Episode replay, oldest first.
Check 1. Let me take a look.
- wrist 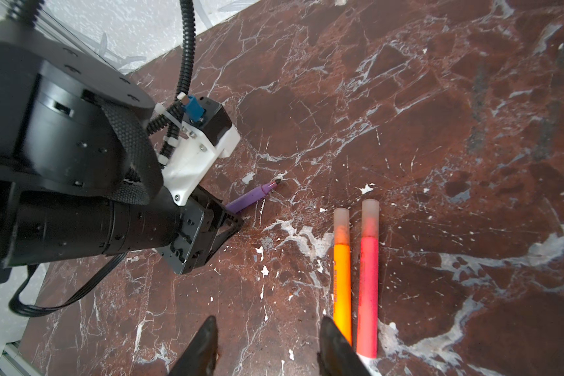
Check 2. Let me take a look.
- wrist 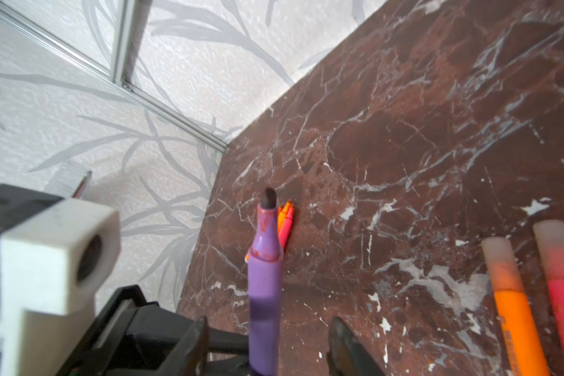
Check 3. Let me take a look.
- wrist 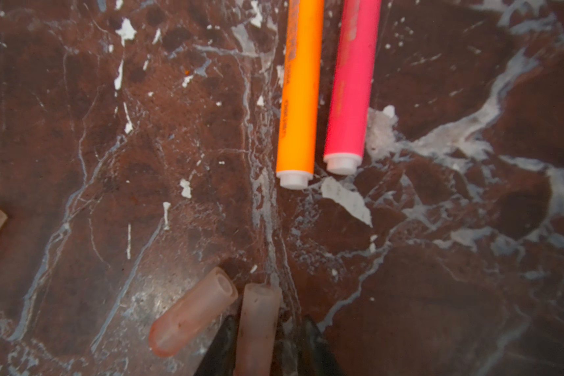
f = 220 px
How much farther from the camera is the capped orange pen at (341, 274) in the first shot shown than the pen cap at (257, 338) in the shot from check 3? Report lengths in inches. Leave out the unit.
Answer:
4.8
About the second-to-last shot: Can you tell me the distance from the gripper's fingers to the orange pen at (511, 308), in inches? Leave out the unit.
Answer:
6.7
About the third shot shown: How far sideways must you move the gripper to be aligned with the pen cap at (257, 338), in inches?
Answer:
0.1 to the left
